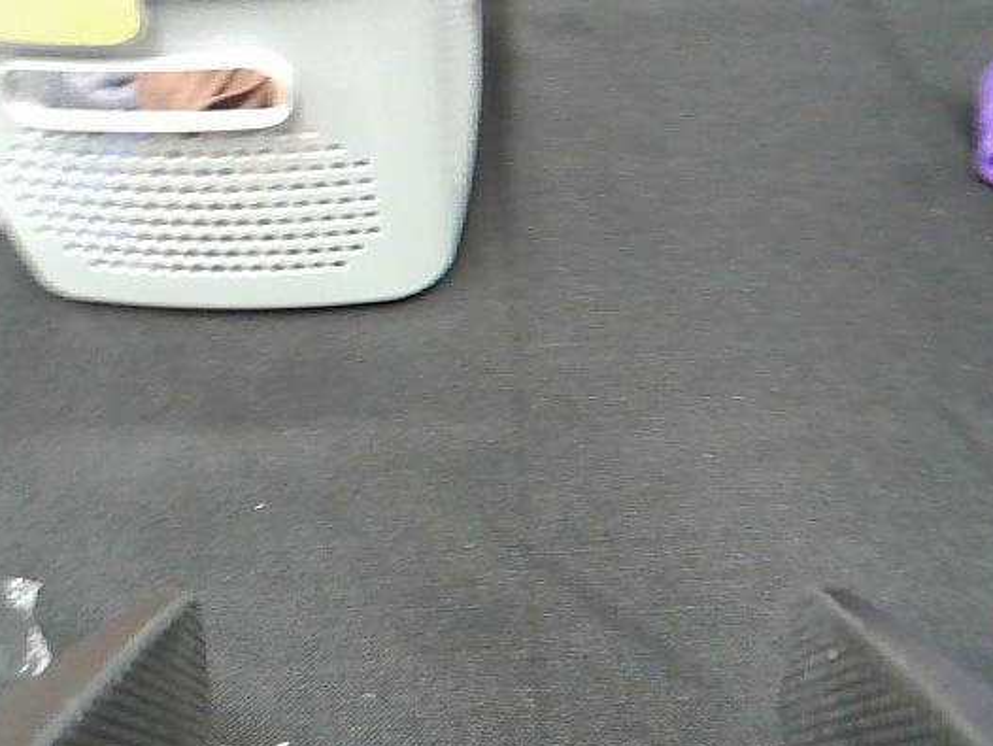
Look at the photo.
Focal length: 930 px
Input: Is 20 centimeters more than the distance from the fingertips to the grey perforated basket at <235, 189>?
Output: No.
